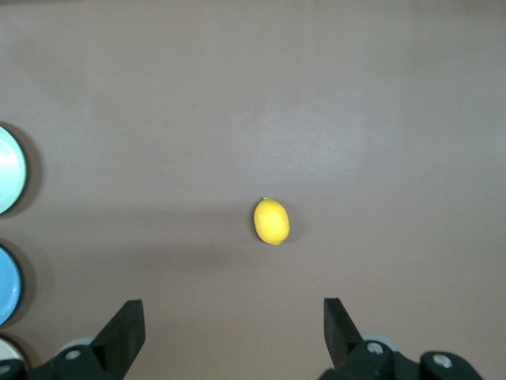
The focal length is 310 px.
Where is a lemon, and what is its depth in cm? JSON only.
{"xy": [269, 215], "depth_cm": 55.1}
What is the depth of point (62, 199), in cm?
60.6
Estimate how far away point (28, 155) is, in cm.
60.2
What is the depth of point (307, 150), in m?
0.60
